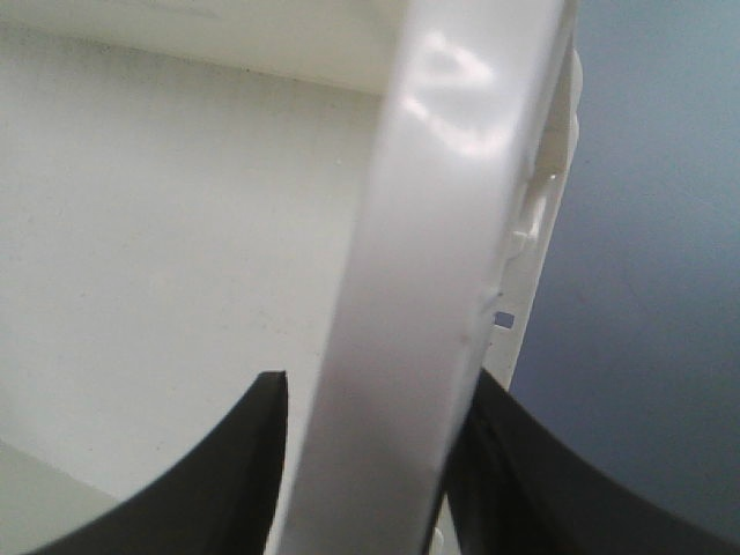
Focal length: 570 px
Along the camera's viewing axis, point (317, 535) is 0.084 meters out.
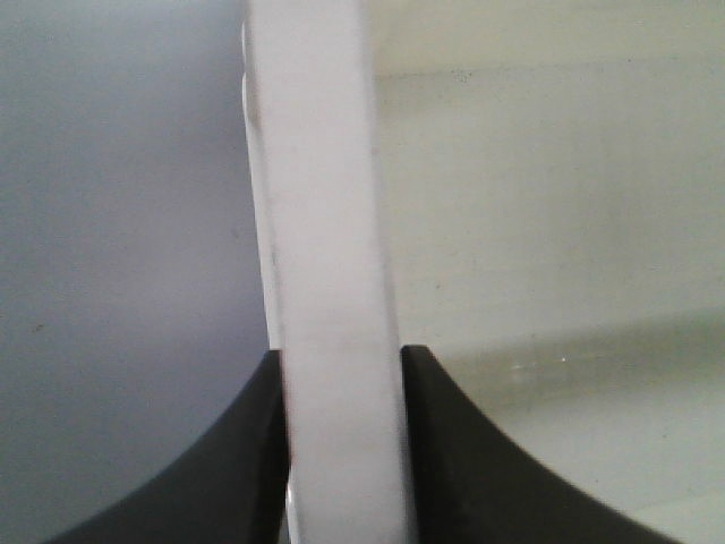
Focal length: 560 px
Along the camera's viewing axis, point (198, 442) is 0.084 meters out.
